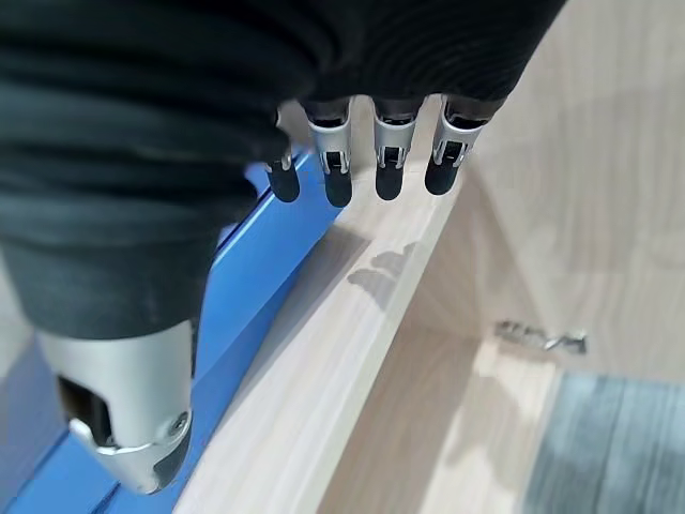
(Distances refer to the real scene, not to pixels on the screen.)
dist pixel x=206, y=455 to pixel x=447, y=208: 9.5 inches
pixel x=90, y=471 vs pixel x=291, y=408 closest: pixel x=90, y=471
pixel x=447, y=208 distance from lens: 9.1 inches
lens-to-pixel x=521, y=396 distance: 18.3 inches
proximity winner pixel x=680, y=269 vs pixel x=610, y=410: pixel x=680, y=269
